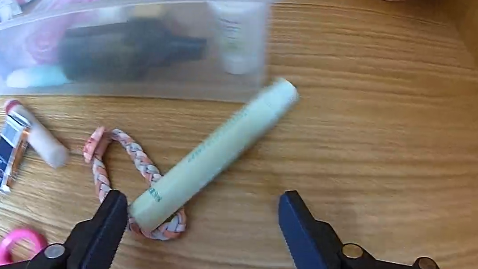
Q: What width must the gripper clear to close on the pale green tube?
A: 16 millimeters
